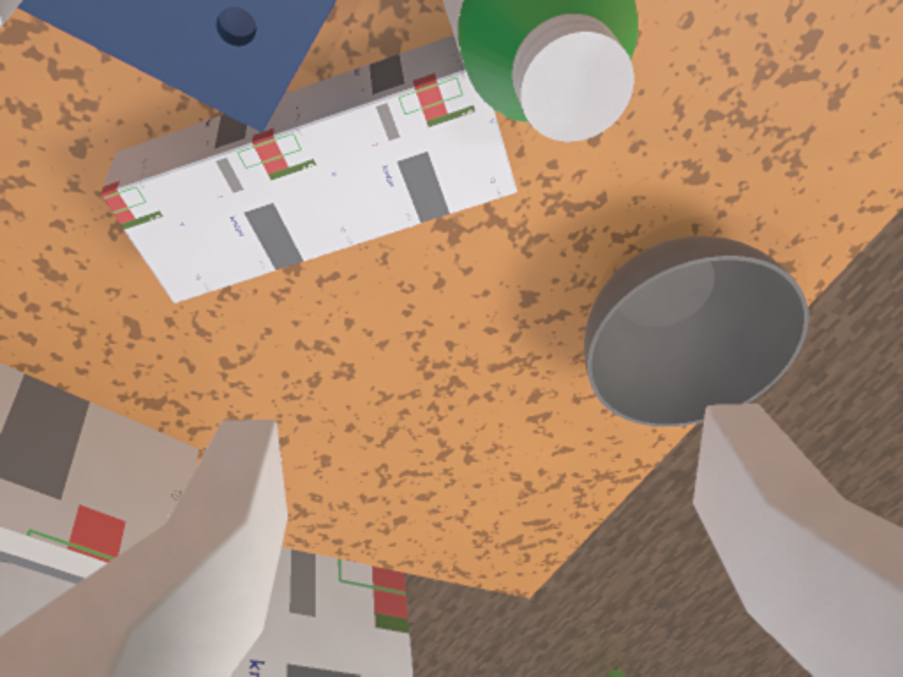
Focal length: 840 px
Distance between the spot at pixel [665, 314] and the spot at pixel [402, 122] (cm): 18.4
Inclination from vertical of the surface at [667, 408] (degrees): 10
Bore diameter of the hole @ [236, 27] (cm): 1.1
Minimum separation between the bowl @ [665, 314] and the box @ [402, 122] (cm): 6.5
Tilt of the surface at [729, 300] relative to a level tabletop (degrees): 45
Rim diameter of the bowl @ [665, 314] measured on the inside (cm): 9.6
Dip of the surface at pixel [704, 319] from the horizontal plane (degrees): 42
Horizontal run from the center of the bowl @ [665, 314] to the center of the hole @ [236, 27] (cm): 23.6
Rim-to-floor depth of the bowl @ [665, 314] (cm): 4.5
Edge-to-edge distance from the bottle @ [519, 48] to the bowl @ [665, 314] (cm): 9.9
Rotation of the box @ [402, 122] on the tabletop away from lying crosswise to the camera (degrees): 17
